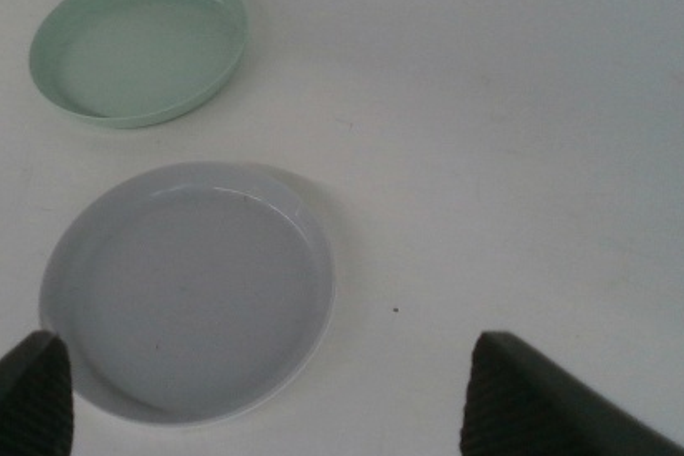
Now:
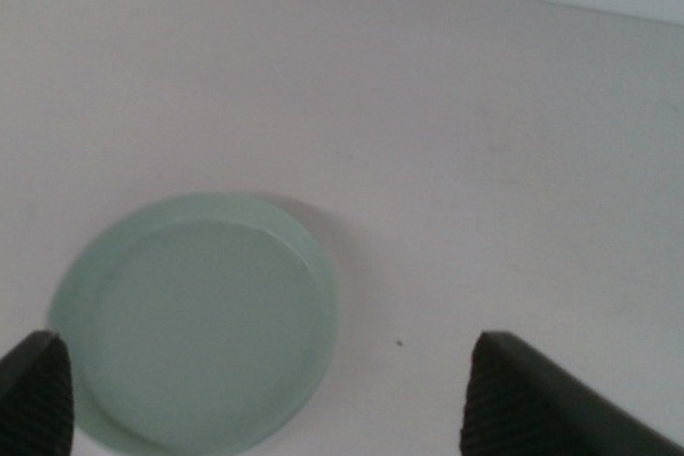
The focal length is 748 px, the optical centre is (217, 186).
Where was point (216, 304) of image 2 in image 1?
[212, 269]
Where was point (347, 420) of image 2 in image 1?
[341, 384]
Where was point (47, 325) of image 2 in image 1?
[43, 289]
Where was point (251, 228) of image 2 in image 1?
[248, 195]
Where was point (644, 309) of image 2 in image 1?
[640, 278]
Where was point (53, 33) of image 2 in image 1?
[51, 0]
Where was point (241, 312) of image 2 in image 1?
[237, 278]
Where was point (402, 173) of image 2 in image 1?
[401, 142]
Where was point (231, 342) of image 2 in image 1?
[227, 307]
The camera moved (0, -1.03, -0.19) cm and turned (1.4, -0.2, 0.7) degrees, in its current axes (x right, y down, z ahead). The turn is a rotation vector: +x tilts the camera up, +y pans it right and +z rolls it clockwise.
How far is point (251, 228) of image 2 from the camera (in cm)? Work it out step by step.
Same point in image 1: (248, 195)
Lens distortion: small
Without the rotation = (248, 195) rotated by (-1.4, 0.2, -0.7) degrees = (251, 213)
Parallax in y = 213 - 228 = -15 px
Pixels from centre = 213 - 186 = 27 px
Depth = (focal length × move down - pixels from centre × move ahead) / parallax = (748 × (-1.03) - 27 × (-0.19)) / (-15) = (-770.44 - (-5.13)) / (-15) = -765.31 / (-15) = 51.0 cm
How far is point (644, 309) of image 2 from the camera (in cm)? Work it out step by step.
Same point in image 1: (640, 278)
Lens distortion: small
Without the rotation = (640, 278) rotated by (-1.4, 0.2, -0.7) degrees = (646, 292)
Parallax in y = 292 - 309 = -17 px
Pixels from centre = 292 - 186 = 106 px
Depth = (focal length × move down - pixels from centre × move ahead) / parallax = (748 × (-1.03) - 106 × (-0.19)) / (-17) = (-770.44 - (-20.14)) / (-17) = -750.3 / (-17) = 44.1 cm
